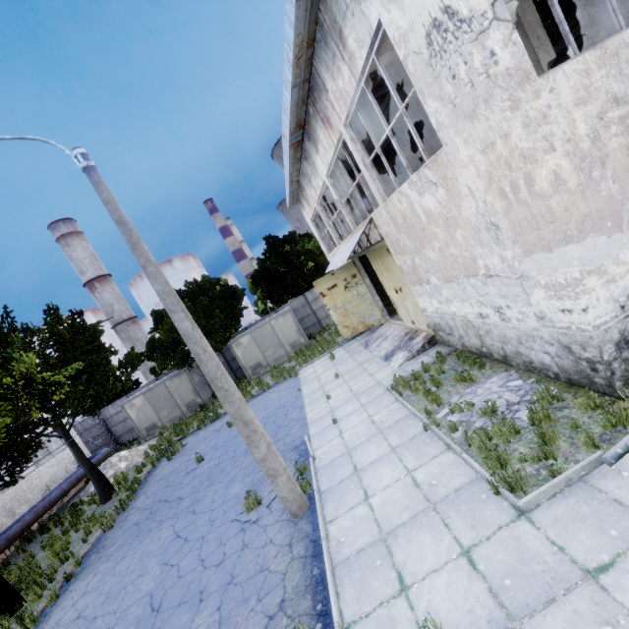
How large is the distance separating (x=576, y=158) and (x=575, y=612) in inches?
238

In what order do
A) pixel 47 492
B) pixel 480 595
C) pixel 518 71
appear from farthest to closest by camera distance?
1. pixel 47 492
2. pixel 518 71
3. pixel 480 595

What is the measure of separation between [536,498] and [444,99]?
257 inches

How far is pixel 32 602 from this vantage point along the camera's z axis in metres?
9.62

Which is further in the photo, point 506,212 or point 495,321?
point 495,321

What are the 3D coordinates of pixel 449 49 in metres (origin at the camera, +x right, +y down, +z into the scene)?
(2.09, -4.10, 4.86)

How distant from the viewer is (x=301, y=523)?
6.77 meters

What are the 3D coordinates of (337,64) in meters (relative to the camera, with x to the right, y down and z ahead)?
(0.59, -6.37, 8.02)

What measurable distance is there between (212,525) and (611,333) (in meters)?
9.97

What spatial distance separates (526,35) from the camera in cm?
781

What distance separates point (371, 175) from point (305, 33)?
3.90 m

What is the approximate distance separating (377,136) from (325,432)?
17.5 m

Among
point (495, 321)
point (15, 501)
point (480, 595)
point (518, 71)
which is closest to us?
point (480, 595)

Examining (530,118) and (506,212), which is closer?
(530,118)

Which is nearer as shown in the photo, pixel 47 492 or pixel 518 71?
pixel 518 71

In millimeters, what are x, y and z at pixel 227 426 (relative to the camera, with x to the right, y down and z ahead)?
(-4373, 5608, 15812)

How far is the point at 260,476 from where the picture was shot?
31.0 feet

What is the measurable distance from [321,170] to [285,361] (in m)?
14.6

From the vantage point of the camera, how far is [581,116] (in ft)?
16.4

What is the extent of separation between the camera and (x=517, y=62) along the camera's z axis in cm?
484

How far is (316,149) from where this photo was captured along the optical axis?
42.2ft

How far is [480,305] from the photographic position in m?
7.86

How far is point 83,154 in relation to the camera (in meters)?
6.27
